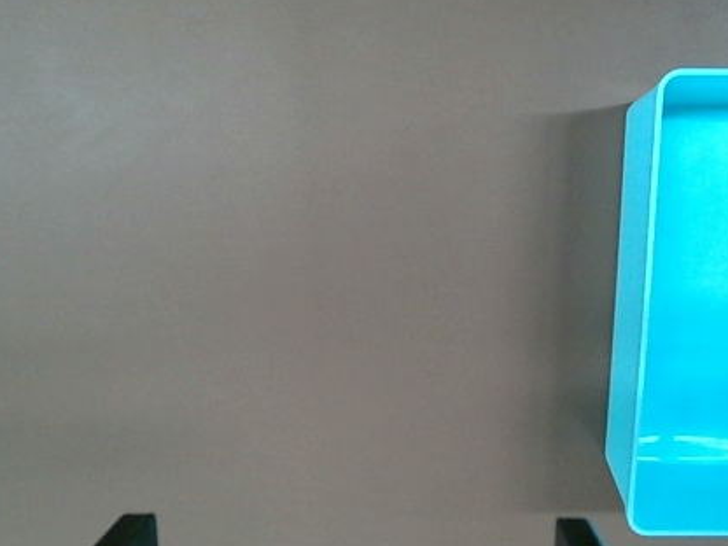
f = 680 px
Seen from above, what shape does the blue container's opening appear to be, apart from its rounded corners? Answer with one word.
Rectangular
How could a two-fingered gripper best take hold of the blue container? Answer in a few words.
Pinch one of its side walls
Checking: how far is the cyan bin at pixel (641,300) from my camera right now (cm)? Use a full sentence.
The distance from the camera to the cyan bin at pixel (641,300) comes out to 46.4 cm.
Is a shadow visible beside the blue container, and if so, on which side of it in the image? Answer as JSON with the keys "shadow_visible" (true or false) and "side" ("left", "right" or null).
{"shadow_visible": true, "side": "left"}
